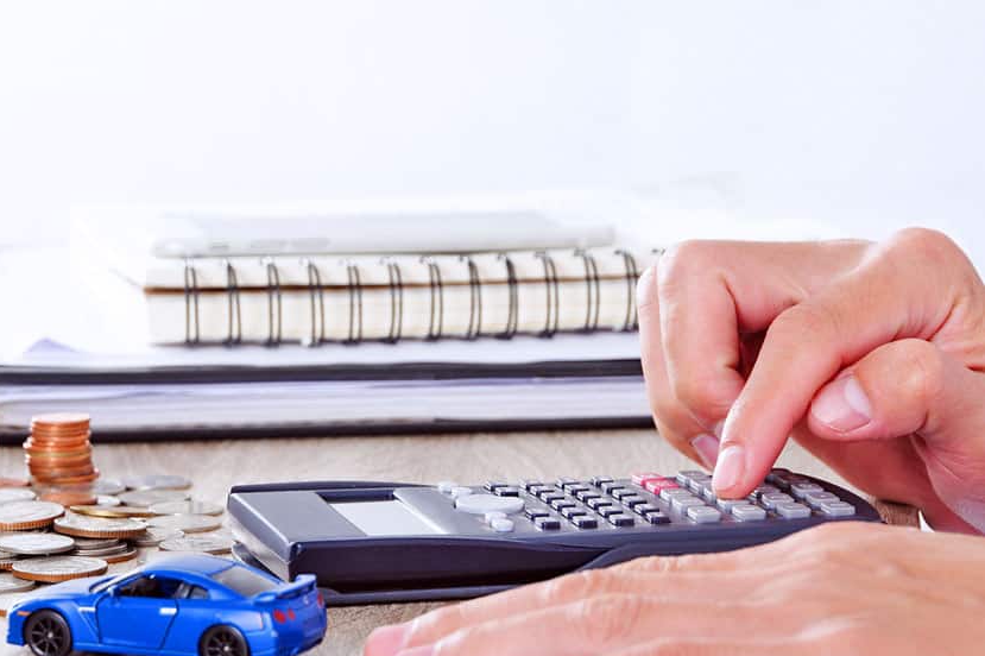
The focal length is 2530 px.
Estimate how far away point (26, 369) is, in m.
0.764
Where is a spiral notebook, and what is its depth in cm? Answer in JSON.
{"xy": [379, 296], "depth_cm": 79.3}
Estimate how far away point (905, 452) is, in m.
0.700
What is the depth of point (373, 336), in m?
0.797
